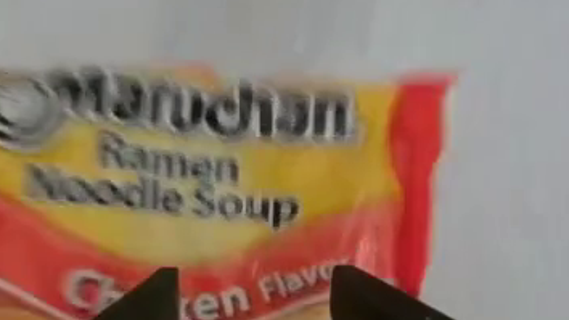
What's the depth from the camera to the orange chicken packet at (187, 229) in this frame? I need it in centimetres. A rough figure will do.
Approx. 14 cm
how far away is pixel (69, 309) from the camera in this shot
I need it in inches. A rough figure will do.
Approx. 5 in
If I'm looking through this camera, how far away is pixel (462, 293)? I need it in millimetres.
Approx. 171 mm
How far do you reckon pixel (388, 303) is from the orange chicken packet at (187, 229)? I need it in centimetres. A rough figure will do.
Approx. 7 cm
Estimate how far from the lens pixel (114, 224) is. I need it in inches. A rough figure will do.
Approx. 5 in
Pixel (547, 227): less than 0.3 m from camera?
Yes
